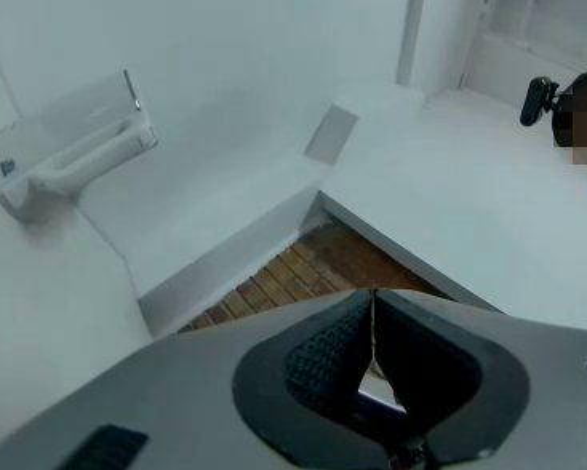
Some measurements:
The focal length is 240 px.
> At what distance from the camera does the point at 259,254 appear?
About 80.8 cm.
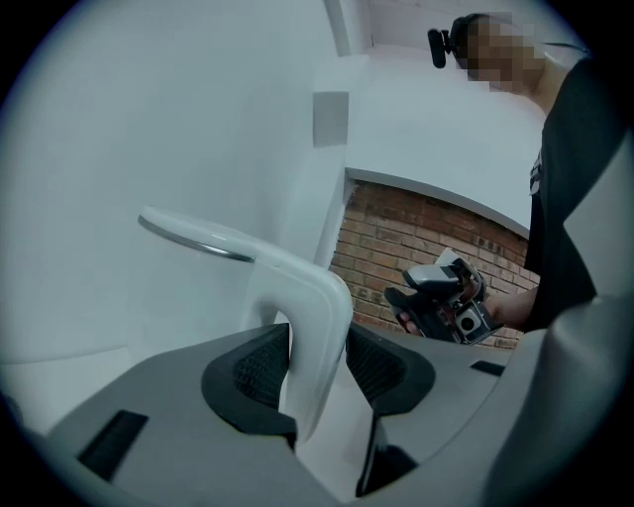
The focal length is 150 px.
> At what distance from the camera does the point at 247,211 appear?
About 34.7 cm.
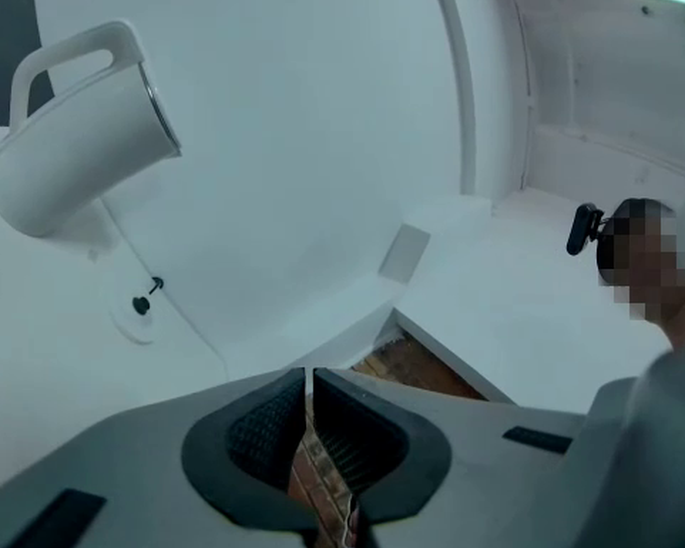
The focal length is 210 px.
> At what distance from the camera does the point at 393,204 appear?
About 75.0 cm.
